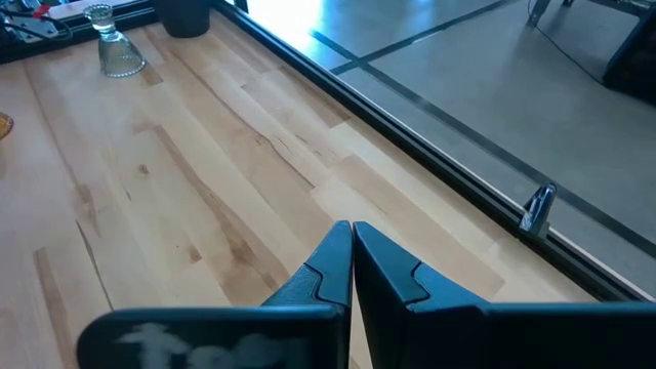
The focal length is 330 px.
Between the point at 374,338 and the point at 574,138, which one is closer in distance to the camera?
the point at 374,338

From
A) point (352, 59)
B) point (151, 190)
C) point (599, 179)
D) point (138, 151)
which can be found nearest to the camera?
point (151, 190)

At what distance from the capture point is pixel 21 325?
0.289 m

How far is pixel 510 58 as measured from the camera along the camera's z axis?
7.215 feet

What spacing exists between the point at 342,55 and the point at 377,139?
6.398 feet

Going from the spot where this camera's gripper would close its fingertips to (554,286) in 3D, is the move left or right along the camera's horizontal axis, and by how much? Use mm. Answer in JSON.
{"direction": "right", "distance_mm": 214}

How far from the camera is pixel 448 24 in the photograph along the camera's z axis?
2.532m

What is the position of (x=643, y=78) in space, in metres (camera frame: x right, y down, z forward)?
(1.809, -0.592, 1.871)

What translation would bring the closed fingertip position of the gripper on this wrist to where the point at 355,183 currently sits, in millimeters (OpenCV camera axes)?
(24, -17, 292)

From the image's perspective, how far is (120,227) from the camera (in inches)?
13.94

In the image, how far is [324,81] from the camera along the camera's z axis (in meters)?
0.513

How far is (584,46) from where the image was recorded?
231.8 centimetres

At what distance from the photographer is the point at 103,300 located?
0.997 feet

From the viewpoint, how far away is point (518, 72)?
6.898ft

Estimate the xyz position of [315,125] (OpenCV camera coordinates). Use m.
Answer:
(-0.015, -0.080, 0.467)

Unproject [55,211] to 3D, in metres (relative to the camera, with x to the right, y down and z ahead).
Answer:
(-0.300, 0.033, 0.364)

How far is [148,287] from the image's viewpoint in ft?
1.028

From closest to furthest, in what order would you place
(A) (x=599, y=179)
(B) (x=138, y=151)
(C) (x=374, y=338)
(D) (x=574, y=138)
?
(C) (x=374, y=338) < (B) (x=138, y=151) < (A) (x=599, y=179) < (D) (x=574, y=138)

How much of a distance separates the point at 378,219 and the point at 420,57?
211.0 cm

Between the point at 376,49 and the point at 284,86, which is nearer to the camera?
the point at 284,86

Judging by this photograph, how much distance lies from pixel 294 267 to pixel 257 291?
0.042 m

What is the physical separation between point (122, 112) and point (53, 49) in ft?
0.830

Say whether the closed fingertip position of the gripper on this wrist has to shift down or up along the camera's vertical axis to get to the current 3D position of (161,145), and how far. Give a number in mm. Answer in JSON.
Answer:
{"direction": "up", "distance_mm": 68}

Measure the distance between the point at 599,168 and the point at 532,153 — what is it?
1.003 feet

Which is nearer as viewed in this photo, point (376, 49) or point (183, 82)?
point (183, 82)

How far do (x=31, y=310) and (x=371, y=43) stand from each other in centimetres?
239.5

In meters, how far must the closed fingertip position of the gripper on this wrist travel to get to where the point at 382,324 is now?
0.038
